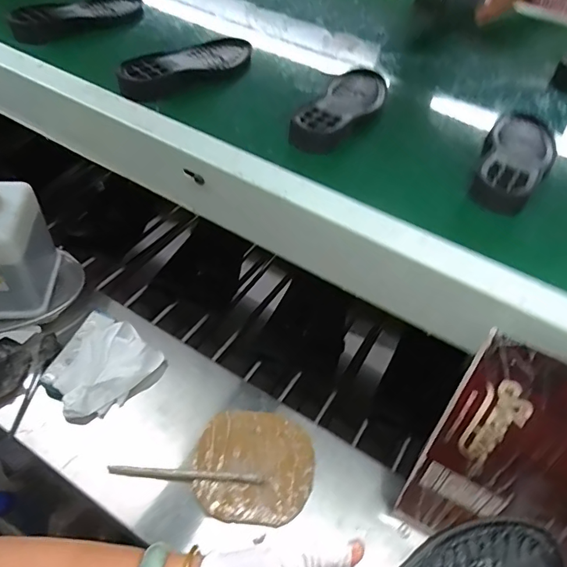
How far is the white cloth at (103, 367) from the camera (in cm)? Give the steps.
Edge pixels: (138, 333), (63, 415)
Real size ≈ 16.1 cm
Size in pixels = √((138 - 63)² + (415 - 333)²) = 111 px
Focal length ≈ 460 px
Distance from the camera = focal length · real size / size in pixels = 460 · 16.1 / 111 = 66.7 cm
